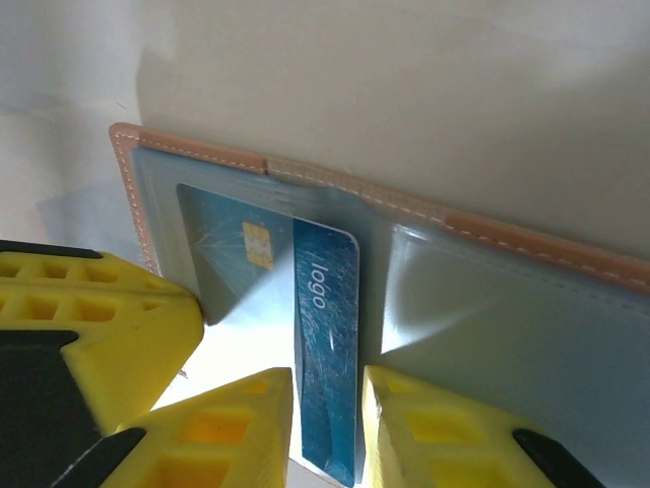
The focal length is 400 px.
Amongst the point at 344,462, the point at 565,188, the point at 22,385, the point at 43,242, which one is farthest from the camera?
the point at 43,242

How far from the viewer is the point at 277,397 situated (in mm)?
74

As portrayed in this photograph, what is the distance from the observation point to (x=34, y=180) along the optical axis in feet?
0.626

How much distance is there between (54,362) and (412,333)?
80 millimetres

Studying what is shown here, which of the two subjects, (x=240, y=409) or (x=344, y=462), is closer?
(x=240, y=409)

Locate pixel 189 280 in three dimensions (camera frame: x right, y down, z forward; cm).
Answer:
(-4.2, 1.1, 12.4)

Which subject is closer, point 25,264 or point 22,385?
point 22,385

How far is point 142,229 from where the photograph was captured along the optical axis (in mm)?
138

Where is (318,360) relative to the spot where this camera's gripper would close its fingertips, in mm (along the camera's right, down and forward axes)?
(-3, -5, 5)

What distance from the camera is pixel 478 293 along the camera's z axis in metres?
0.073

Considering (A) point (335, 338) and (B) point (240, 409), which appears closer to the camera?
(B) point (240, 409)

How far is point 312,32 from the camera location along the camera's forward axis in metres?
0.075

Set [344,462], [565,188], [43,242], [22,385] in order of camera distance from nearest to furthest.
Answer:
[565,188] < [22,385] < [344,462] < [43,242]

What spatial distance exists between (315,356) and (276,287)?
0.77 inches

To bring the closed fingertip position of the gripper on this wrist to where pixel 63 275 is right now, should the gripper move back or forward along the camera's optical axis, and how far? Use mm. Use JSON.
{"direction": "forward", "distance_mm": 26}

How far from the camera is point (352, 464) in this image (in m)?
0.108

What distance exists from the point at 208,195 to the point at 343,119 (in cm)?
4.3

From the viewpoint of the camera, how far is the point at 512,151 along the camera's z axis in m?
0.064

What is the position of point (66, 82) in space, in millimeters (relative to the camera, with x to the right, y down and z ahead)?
(-88, -55, 135)

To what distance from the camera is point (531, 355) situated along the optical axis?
0.239 ft

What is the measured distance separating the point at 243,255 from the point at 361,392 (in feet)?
0.149

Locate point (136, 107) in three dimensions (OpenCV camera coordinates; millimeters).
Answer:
(-55, -41, 118)

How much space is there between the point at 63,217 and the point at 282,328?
14.6cm

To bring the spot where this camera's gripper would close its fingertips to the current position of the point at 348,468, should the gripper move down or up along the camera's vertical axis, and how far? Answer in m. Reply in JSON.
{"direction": "down", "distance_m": 0.029}

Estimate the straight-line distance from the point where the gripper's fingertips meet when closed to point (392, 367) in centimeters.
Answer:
1.6

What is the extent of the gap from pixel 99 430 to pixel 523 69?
119 mm

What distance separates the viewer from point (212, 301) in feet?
0.398
